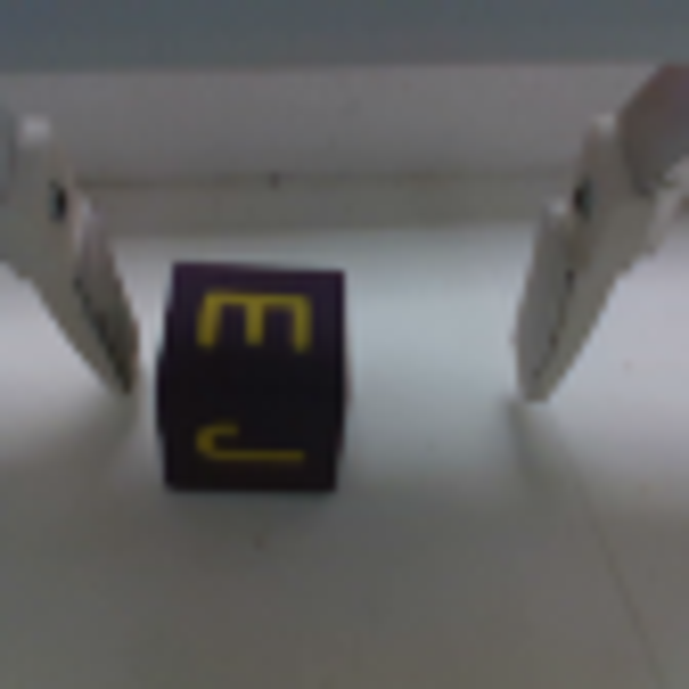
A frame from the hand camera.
**Which is nearer to the camera, would you say: the spot at x=151, y=356 or the spot at x=455, y=200?**
The spot at x=151, y=356

**Less than 400 millimeters between the lens and the spot at x=660, y=479?**
Yes

**How far apart are the spot at x=69, y=389 and the spot at x=455, y=200 in real space, point to point?**
~120 millimeters

**Can you tell how far the spot at x=168, y=627 is from the camera?**
~154 millimeters

**Which of the spot at x=529, y=217 and the spot at x=438, y=570 is at the front, depth-wise?**
The spot at x=438, y=570

**In three-dimensional space, how far apart are the spot at x=529, y=217 and the spot at x=660, y=479?**
~90 millimeters

